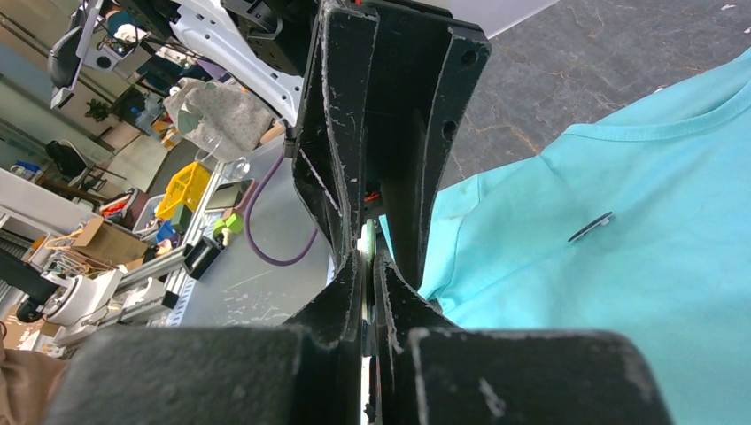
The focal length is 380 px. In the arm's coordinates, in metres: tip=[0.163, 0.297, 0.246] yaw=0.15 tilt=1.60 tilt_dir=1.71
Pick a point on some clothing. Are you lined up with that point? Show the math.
Clothing: at (647, 281)
Spot straight below the gripper: (532, 401)
Error right in the picture ≈ 0.110 m
Error up in the picture ≈ 0.071 m
Picture right, in the arm's axes = (cos(yaw), sin(yaw)) = (cos(0.15), sin(0.15)) = (0.989, 0.149)
Picture up, in the arm's axes = (-sin(yaw), cos(yaw)) = (-0.149, 0.989)
Move = error right · picture right + error up · picture up = 0.110 · (0.989, 0.149) + 0.071 · (-0.149, 0.989) = (0.098, 0.087) m
Target = tip + move = (0.163, 0.297) + (0.098, 0.087) = (0.261, 0.384) m
Distance to move = √(0.098² + 0.087²) = 0.131 m
Lined up (within 0.02 m)? 0.131 ≥ 0.02, so no
